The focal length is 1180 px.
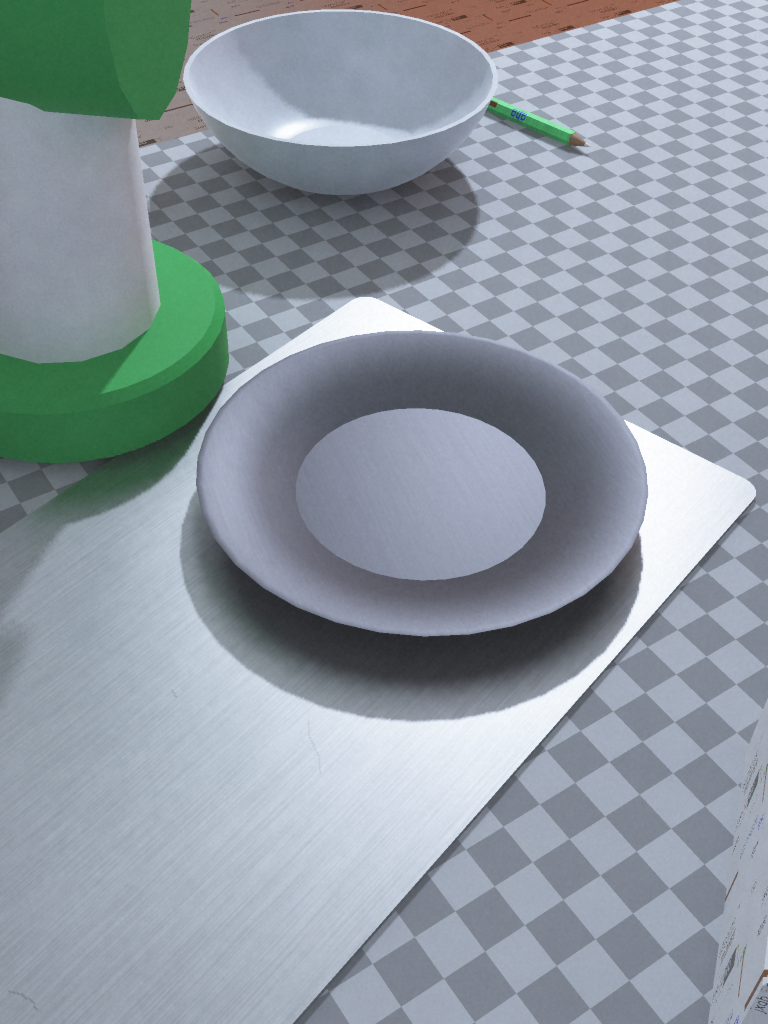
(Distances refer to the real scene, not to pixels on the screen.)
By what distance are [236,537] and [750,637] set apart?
202mm

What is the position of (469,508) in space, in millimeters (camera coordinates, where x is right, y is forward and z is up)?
(36, 492, 1)

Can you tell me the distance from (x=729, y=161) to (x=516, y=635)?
1.354ft

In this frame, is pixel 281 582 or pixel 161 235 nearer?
pixel 281 582

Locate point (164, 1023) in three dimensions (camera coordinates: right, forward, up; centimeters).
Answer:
(-6.4, 34.3, -14.8)

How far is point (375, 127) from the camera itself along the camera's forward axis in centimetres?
73.8

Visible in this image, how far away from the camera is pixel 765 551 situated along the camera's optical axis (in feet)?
1.597

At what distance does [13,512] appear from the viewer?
1.625 ft

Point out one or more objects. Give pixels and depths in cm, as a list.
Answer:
- plate (422, 483): 50.3 cm

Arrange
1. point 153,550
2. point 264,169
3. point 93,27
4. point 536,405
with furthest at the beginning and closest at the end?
point 264,169 > point 536,405 > point 153,550 > point 93,27

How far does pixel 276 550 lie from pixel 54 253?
0.487 ft

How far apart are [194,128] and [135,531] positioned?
7.240ft

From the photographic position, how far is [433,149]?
25.11 inches

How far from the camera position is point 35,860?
379 millimetres

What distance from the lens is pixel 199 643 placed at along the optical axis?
443 millimetres

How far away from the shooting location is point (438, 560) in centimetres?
47.1

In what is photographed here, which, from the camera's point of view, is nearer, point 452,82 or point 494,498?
point 494,498

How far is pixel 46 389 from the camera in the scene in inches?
19.46
